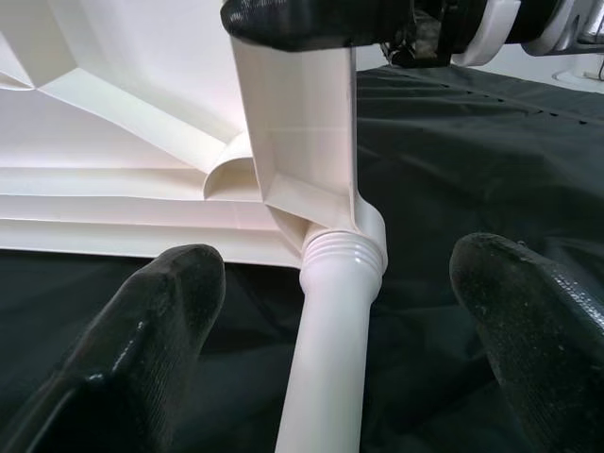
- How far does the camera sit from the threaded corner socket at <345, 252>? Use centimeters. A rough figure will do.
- 24 cm
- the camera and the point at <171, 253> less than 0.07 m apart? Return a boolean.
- False
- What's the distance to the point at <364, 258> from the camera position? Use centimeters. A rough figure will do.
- 24 cm
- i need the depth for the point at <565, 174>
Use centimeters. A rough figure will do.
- 43 cm
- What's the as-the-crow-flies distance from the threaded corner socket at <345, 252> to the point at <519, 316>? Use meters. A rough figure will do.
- 0.17 m
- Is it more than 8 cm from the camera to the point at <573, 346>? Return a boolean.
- False
